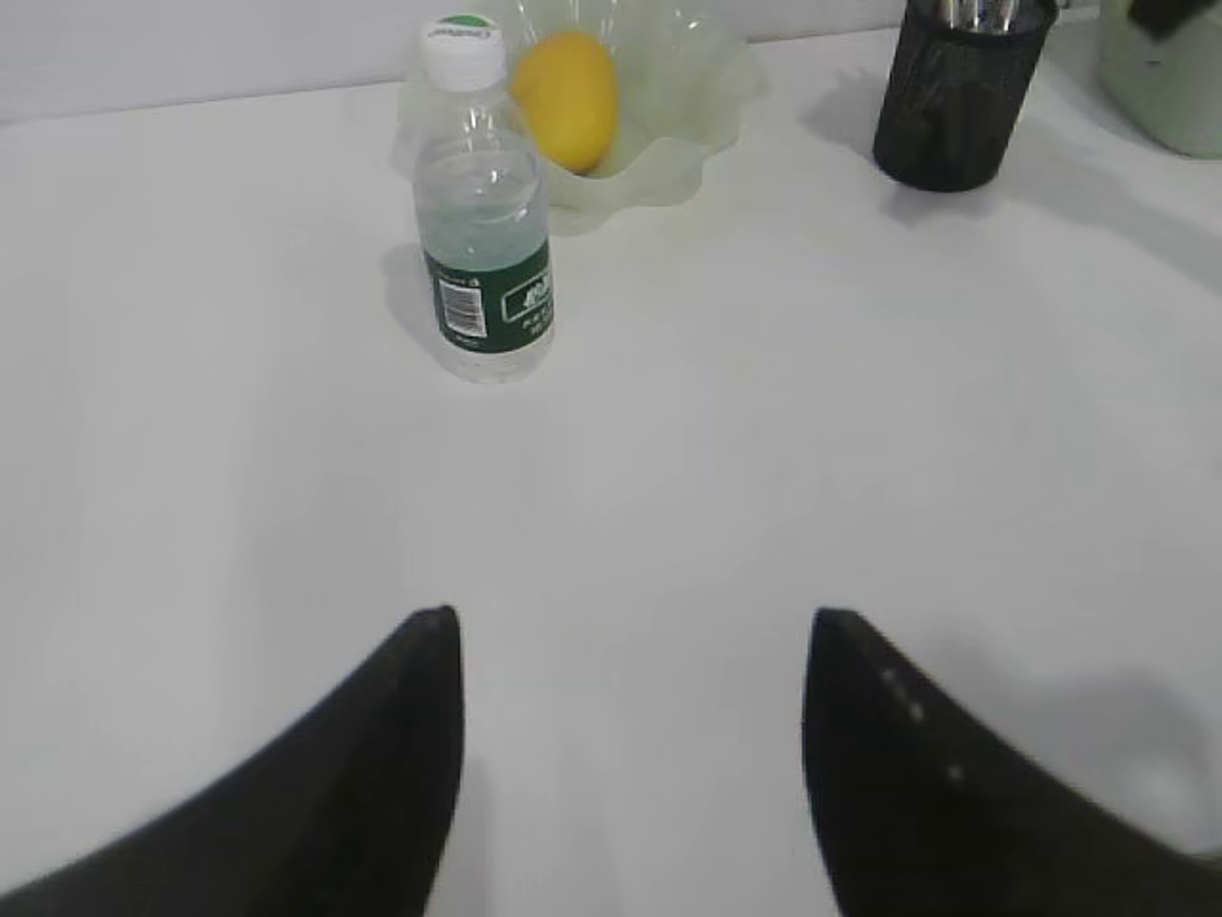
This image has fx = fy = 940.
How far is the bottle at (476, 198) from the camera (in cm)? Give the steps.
True size ≈ 5.7 cm
Edges: (415, 205), (546, 191)
Size in the image = √((546 − 415)² + (205 − 191)²) = 132 px
Depth = focal length × true size ÷ size in the image = 940 × 5.7 ÷ 132 = 40.6 cm
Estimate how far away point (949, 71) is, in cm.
52.0
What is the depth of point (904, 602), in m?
0.395
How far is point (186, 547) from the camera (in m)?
0.416
